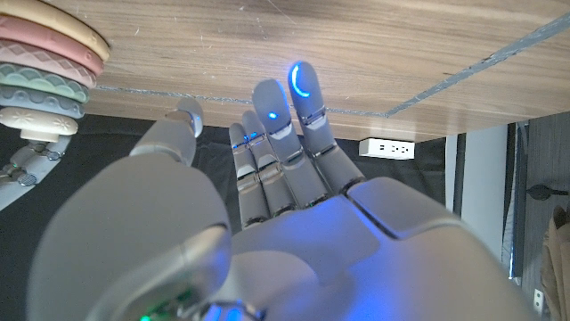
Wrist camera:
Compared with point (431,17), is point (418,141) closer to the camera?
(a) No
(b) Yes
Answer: (a)
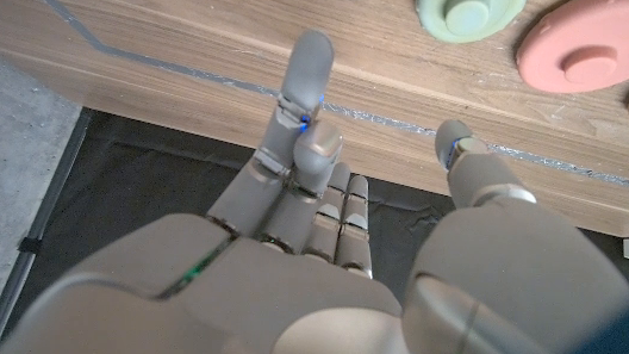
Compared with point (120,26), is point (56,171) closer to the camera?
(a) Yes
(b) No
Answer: (b)
